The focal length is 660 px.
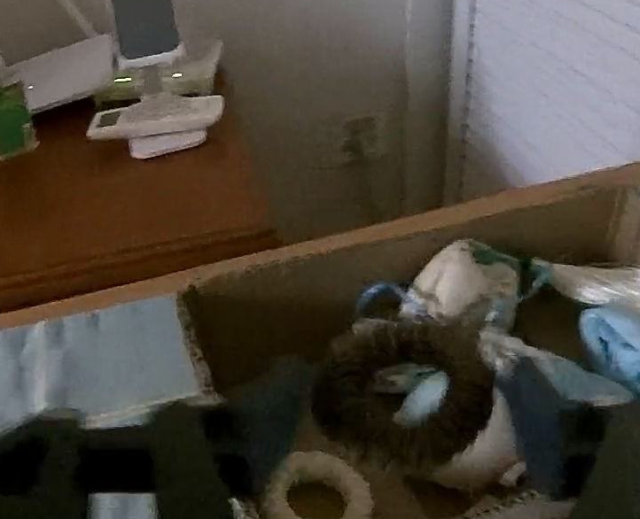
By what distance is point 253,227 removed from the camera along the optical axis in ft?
1.735

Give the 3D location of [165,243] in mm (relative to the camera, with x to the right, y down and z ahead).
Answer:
(-123, -12, 515)

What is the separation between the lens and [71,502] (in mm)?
74

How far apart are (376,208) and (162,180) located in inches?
21.39

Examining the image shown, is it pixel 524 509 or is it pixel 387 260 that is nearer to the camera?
pixel 524 509

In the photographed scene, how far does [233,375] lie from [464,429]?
17.1 centimetres

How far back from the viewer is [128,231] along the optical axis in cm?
52.7

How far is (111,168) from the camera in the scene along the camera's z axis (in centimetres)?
60.4

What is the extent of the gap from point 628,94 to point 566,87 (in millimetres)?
107

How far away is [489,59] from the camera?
816 millimetres

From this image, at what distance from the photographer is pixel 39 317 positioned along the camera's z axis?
0.363 meters

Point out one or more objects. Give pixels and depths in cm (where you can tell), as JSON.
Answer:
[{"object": "open cardboard box", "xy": [589, 195], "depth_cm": 31.0}, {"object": "brown scrunchie", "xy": [403, 398]}, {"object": "wooden nightstand", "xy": [58, 221], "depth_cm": 54.0}, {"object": "white scrunchie", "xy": [315, 500], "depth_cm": 25.3}]

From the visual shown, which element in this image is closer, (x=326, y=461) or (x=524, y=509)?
(x=524, y=509)

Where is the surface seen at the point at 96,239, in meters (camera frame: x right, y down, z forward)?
(-0.184, -0.014, 0.521)

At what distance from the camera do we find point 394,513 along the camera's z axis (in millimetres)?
252

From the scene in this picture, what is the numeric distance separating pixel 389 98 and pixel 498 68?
20.9 cm

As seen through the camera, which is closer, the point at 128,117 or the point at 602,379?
the point at 602,379

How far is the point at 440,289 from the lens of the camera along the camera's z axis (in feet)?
0.907
